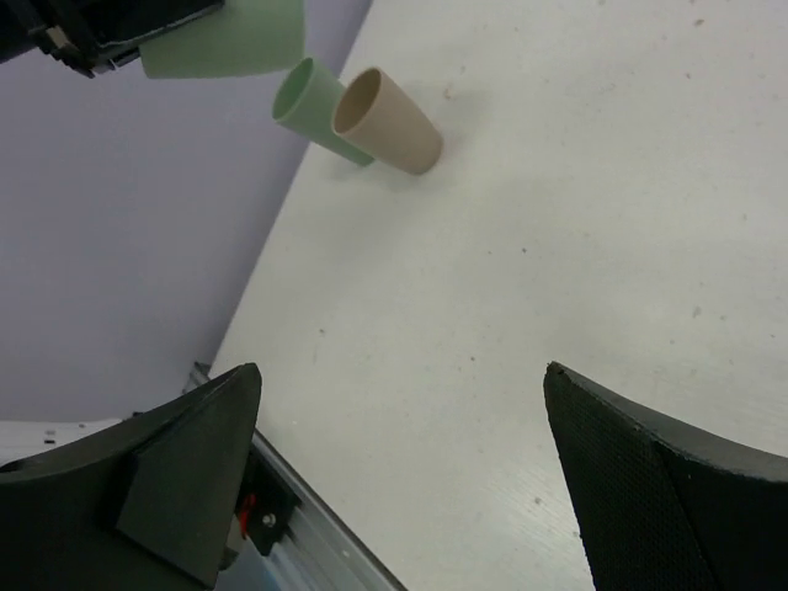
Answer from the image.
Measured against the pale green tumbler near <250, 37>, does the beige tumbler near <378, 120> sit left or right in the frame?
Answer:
Right.
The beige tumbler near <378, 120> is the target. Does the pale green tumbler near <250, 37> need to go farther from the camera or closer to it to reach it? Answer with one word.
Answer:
Farther.
